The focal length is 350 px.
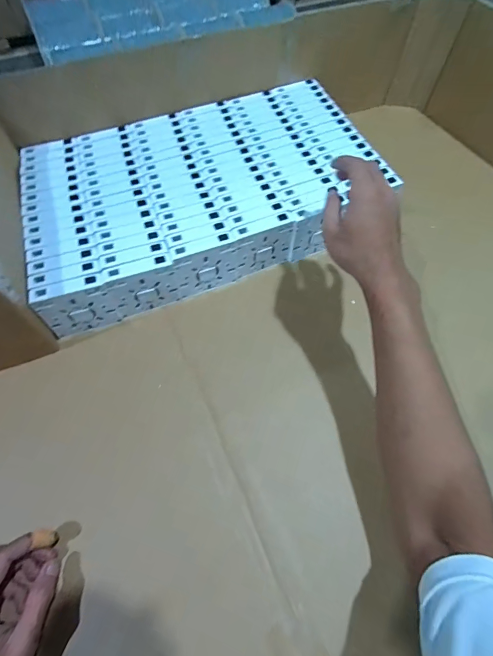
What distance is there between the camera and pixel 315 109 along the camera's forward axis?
59.7 centimetres

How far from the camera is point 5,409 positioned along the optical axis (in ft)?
1.379

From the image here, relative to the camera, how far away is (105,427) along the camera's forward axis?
45.1 cm

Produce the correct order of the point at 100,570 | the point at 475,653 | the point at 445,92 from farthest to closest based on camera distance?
the point at 445,92
the point at 100,570
the point at 475,653

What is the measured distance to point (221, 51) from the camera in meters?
0.557

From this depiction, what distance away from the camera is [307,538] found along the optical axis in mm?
365

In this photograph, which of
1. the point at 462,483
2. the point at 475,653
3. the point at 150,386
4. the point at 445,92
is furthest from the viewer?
the point at 445,92

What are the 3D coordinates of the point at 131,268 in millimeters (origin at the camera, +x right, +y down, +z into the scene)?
(-142, -73, 430)

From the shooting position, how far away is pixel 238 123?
22.86 inches

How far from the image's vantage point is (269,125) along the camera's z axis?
57.8 cm

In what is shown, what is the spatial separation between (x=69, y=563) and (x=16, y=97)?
598 mm

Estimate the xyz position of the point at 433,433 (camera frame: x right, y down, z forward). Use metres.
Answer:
(0.158, 0.090, 0.306)

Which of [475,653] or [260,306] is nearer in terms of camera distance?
[475,653]

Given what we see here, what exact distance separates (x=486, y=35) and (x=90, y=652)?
1020mm

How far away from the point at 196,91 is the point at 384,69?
39.2cm

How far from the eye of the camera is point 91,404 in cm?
45.2

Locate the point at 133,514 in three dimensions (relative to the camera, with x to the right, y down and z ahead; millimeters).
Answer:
(-122, 202, 379)

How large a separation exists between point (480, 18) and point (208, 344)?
0.723 m

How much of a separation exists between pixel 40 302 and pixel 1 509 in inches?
9.27

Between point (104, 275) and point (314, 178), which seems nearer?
point (104, 275)

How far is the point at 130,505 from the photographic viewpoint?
0.382m

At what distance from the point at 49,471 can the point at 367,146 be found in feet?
2.074

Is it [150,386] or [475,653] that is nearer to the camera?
[475,653]
